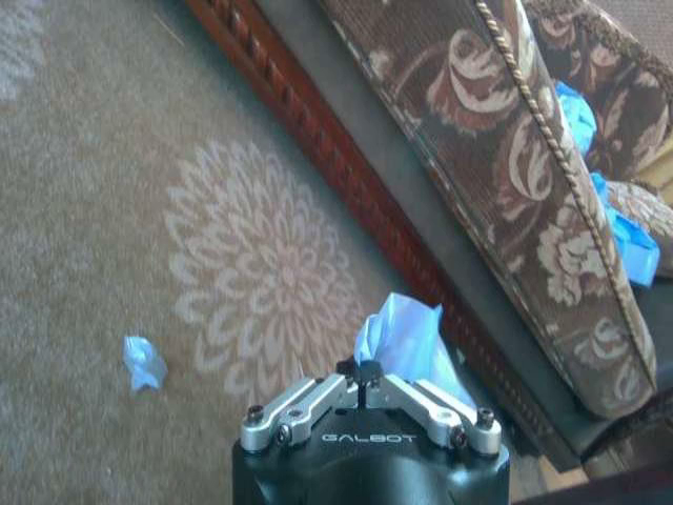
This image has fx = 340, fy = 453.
Q1. depth from camera for the spot at (25, 195)
In inches, please. Digits only.
A1. 13.7

Q2. distance camera the spot at (543, 104)
In inches, please. Digits only.
A2. 21.6

Q3. From the camera's point of view, is the spot at (611, 146) or the spot at (211, 221) farther away?
A3. spot at (611, 146)

